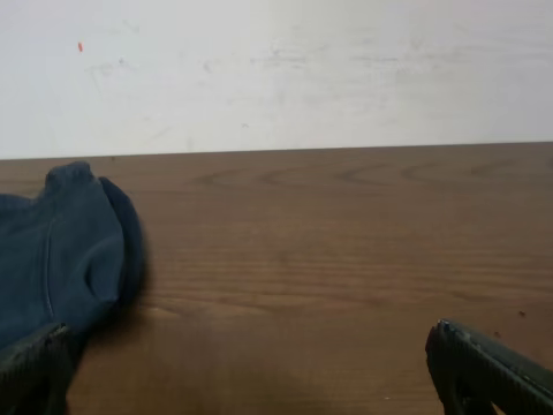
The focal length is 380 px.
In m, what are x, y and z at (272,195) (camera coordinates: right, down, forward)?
(-0.006, -0.016, 0.489)

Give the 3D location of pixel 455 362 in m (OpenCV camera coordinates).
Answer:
(0.040, 0.035, 0.086)

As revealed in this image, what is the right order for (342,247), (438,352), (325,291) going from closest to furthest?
(438,352)
(325,291)
(342,247)

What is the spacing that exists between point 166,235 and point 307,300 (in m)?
0.174

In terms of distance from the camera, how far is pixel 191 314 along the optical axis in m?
0.314

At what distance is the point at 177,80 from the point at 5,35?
0.235 meters

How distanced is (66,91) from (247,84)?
26.2 centimetres

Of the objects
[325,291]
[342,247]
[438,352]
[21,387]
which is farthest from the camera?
[342,247]

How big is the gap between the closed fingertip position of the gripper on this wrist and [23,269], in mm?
212

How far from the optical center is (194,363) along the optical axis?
0.898 ft

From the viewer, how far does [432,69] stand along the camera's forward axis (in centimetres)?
56.4

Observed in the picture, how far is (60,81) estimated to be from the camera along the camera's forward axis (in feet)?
1.679

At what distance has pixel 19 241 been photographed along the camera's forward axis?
265mm

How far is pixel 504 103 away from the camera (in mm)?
607

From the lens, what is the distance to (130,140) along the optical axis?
56.4 centimetres

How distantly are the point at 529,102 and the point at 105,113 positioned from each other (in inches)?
25.86

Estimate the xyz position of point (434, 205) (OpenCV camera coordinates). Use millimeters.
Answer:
(196, -2, 477)

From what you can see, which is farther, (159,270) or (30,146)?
(30,146)

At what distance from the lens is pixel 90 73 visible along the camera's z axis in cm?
51.0

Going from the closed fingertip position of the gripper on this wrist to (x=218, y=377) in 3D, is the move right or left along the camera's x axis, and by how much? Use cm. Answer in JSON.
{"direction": "left", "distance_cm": 3.5}

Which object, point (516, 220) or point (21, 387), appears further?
point (516, 220)

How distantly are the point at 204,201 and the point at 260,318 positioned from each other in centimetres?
20.5

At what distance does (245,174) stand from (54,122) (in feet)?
0.983

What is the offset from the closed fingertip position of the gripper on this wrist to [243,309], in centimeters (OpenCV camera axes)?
(-2.1, 5.4, 22.6)

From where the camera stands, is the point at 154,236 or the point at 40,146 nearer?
the point at 154,236

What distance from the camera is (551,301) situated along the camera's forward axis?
1.124 feet

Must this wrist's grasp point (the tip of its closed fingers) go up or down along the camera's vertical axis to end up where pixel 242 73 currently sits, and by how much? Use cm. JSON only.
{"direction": "up", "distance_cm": 22.6}
